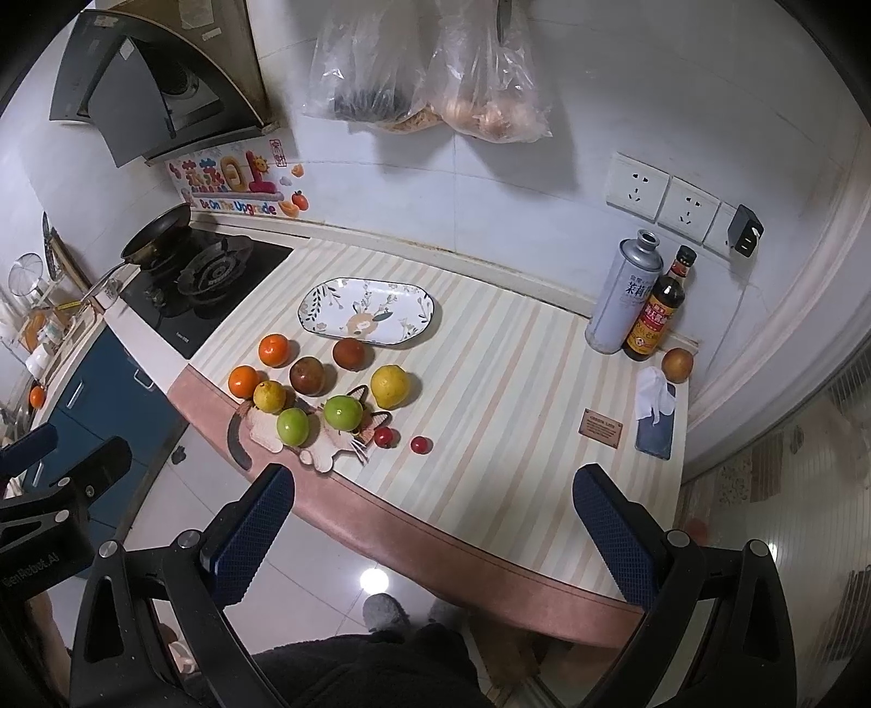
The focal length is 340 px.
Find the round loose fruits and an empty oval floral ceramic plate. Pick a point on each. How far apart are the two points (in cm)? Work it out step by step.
Round loose fruits: at (313, 376), depth ≈ 52.9 cm
Empty oval floral ceramic plate: at (370, 312), depth ≈ 64.9 cm
Gap in the image plane ≈ 14.4 cm
Depth gap = 64.9 - 52.9 = 12.0 cm
Straight-line distance = √(gap in the image plane² + depth gap²) = √(14.4² + 12.0²) = 18.7 cm
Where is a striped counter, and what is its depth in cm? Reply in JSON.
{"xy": [517, 392], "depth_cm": 54.3}
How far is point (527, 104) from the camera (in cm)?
30.0
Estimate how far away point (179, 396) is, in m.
0.57
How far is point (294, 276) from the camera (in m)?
0.74
